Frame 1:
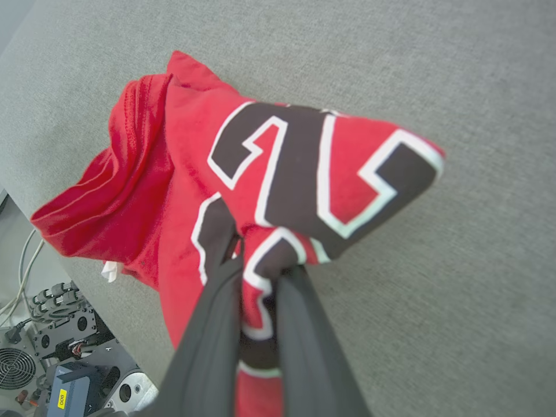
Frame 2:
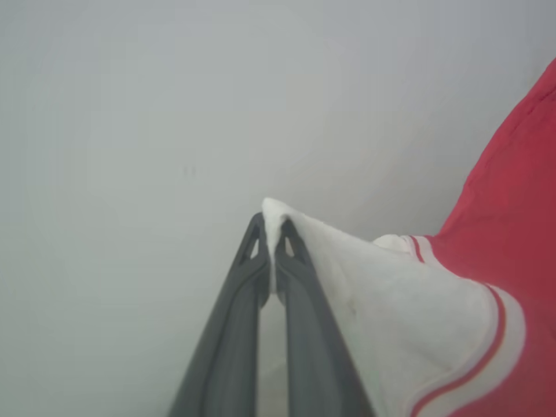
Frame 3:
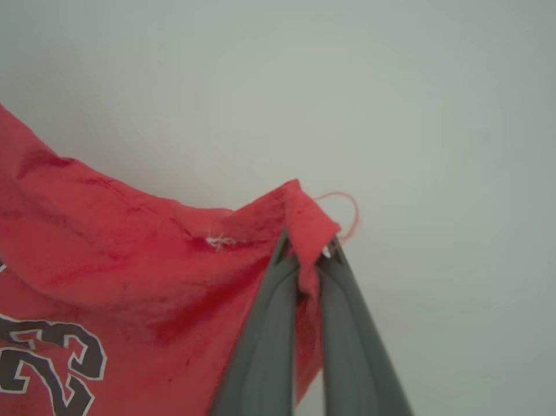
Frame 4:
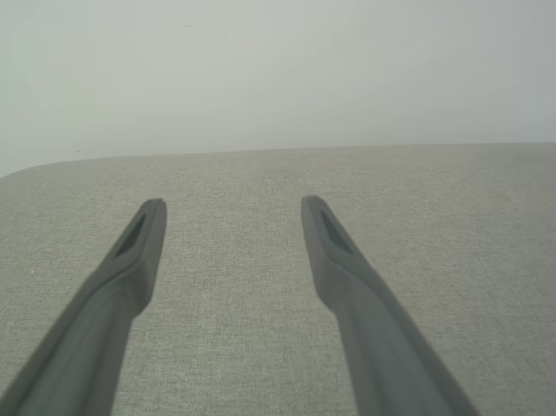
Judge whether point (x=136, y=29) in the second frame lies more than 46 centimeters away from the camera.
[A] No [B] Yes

A

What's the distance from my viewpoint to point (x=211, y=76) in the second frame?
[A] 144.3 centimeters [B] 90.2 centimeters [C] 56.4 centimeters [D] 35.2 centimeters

D

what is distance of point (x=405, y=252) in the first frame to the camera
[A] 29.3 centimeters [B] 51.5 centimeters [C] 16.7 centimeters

C

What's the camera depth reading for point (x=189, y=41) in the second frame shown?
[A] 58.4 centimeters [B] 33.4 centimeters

B

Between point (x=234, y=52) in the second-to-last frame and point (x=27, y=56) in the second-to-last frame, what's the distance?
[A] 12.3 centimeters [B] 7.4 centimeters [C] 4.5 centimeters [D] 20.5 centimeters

D

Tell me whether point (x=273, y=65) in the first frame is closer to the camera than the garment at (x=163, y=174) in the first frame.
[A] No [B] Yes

A

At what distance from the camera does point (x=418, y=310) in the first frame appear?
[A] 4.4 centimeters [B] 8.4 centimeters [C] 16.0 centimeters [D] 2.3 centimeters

C

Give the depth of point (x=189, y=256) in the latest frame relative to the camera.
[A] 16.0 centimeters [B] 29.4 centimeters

B

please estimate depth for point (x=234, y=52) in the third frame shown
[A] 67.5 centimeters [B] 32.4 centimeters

B

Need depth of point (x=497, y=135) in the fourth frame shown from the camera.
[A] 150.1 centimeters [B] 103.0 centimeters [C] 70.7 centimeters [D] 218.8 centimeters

C

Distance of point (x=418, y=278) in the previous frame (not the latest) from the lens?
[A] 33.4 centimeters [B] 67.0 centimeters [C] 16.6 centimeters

A

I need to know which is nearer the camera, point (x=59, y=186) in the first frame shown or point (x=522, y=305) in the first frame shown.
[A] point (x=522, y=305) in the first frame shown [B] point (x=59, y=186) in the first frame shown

A

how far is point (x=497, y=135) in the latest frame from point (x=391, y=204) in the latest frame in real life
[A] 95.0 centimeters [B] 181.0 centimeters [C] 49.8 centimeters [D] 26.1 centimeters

C

